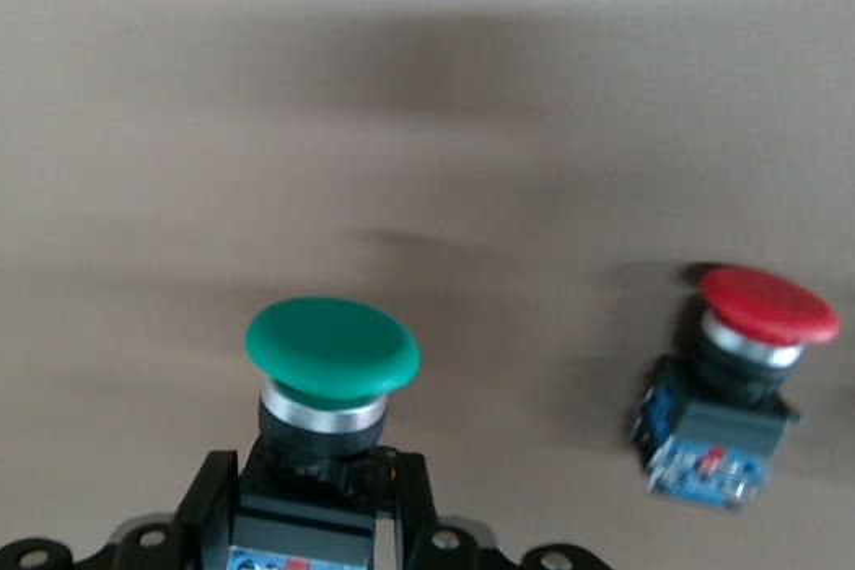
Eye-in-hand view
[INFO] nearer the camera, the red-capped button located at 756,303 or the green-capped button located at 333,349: green-capped button
